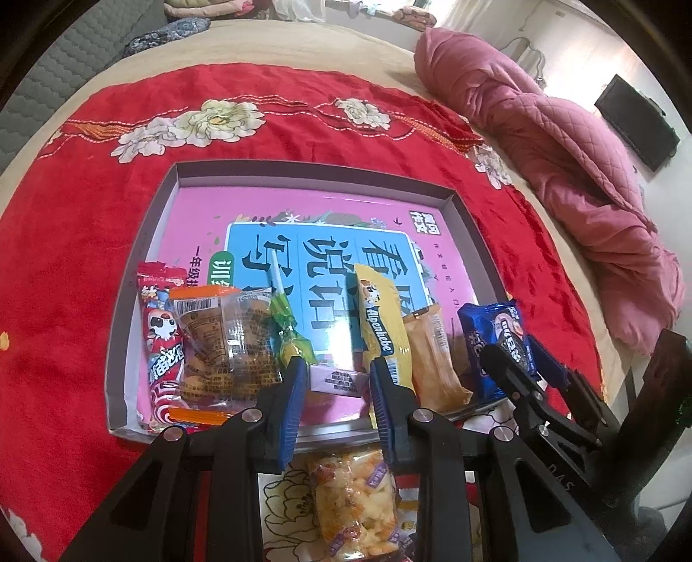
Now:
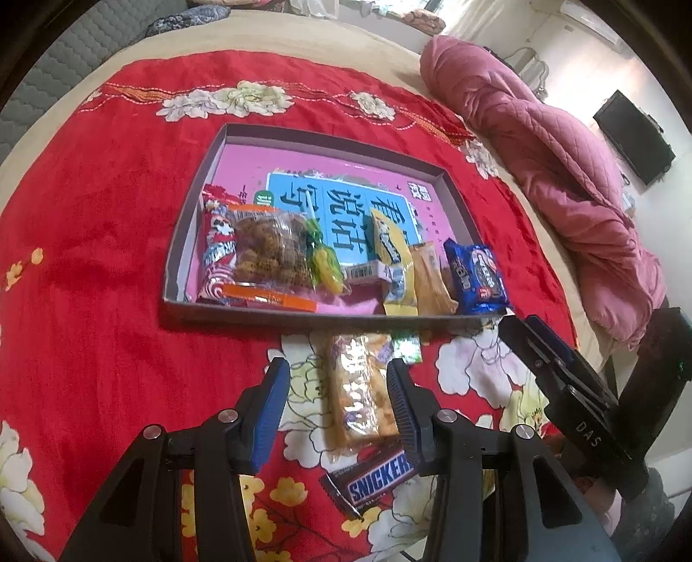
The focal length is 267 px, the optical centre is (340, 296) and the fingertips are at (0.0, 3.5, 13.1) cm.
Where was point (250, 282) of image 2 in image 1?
[200, 406]
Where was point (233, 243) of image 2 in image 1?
[177, 348]
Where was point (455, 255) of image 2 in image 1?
[473, 327]
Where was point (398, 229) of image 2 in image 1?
[395, 290]
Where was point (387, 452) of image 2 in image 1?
out of view
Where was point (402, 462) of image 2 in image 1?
out of view
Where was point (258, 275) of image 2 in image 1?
[207, 397]
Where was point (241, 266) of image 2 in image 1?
[188, 384]
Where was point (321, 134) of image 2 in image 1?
[295, 162]
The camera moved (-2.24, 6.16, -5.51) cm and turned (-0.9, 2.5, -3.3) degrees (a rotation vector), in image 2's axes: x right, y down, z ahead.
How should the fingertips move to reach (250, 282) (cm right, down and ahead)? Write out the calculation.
Same point in image 1: (200, 406)
Lens distortion: too large to triangulate
Estimated depth ≈ 17.4 cm
Right of the camera ≈ -6.1 cm
Down from the camera ≈ -0.9 cm
Offset = (right, down, depth) - fingertips = (-6.1, -0.9, 17.4) - (0.0, 3.5, 13.1) = (-6.1, -4.4, 4.3) cm
Is that point where the fingertips would close? no
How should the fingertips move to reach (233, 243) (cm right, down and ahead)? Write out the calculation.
Same point in image 1: (177, 348)
Lens distortion: too large to triangulate
Estimated depth ≈ 18.1 cm
Right of the camera ≈ -7.8 cm
Down from the camera ≈ -3.8 cm
Offset = (right, down, depth) - fingertips = (-7.8, -3.8, 18.1) - (0.0, 3.5, 13.1) = (-7.8, -7.3, 5.0) cm
Is that point where the fingertips would close? no
